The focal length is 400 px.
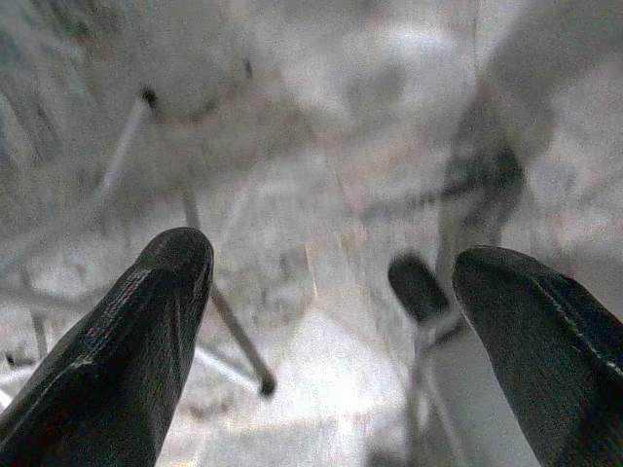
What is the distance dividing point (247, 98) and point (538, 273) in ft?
2.180

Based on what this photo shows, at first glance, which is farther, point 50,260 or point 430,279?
point 50,260

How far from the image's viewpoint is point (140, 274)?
0.071 metres

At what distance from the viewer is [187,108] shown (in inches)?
27.48

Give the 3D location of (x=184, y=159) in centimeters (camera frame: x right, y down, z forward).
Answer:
(-22.9, -13.3, 70.4)

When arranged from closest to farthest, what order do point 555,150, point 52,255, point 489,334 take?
point 489,334, point 555,150, point 52,255

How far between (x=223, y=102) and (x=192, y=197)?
0.580 feet

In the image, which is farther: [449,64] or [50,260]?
[50,260]

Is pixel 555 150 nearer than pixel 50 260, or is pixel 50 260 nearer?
pixel 555 150

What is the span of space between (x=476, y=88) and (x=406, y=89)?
0.346 ft

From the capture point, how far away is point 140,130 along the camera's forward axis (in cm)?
71.7

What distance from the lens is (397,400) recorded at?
64.1cm

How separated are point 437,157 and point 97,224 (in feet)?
2.074

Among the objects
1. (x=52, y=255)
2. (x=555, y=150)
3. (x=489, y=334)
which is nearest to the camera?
(x=489, y=334)

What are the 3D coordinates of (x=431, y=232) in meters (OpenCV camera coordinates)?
(0.189, -0.002, 0.619)

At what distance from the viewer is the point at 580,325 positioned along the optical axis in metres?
0.063

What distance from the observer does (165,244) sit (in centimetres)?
8.4

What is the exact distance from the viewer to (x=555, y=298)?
0.067m

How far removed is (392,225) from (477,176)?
0.149 meters

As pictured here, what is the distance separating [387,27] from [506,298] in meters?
0.646

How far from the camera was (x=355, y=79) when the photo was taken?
635mm

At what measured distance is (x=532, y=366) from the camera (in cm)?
7.1

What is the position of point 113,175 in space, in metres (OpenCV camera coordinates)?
(-0.369, -0.107, 0.727)
